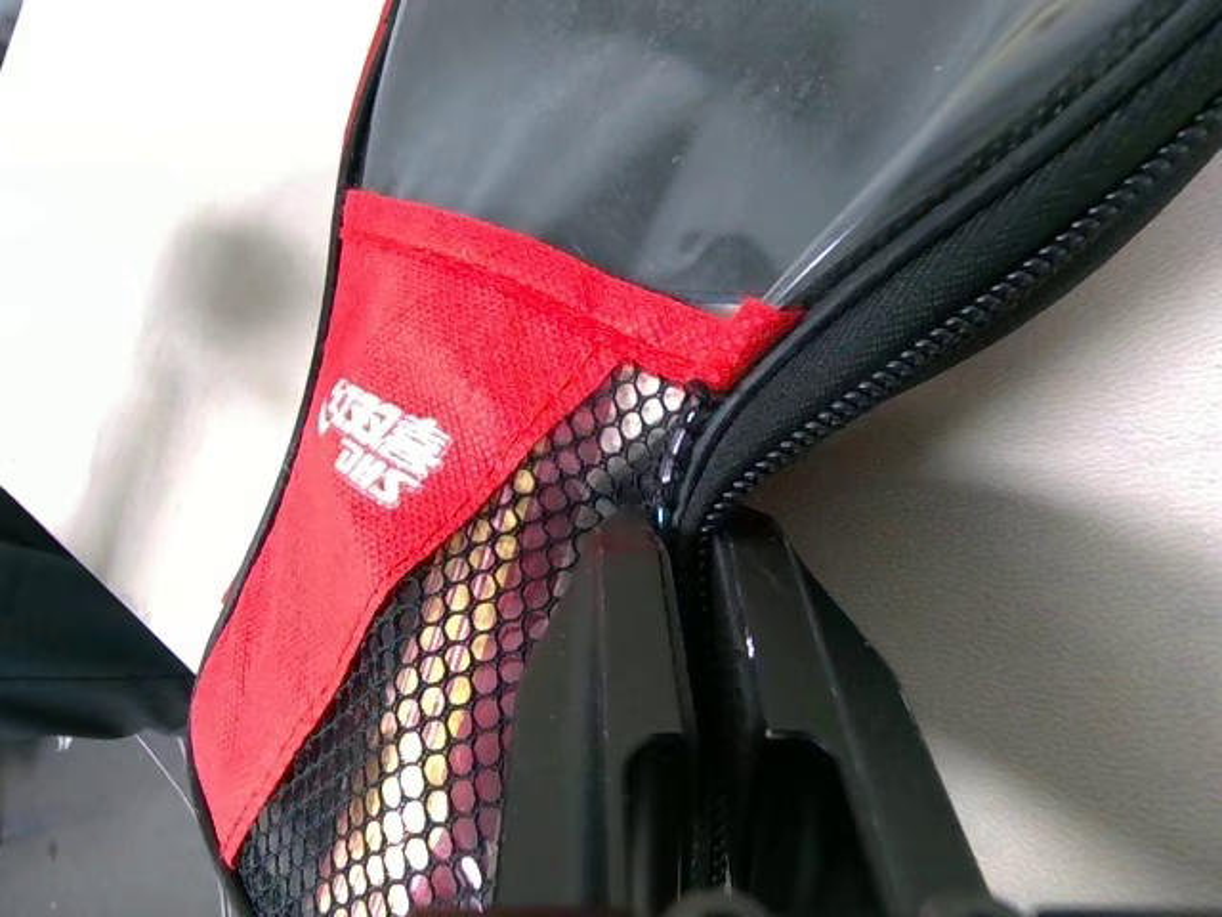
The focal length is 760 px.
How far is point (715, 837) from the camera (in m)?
0.07
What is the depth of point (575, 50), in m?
0.12
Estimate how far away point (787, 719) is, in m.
0.06
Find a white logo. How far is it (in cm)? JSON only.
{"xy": [392, 449], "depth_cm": 11.9}
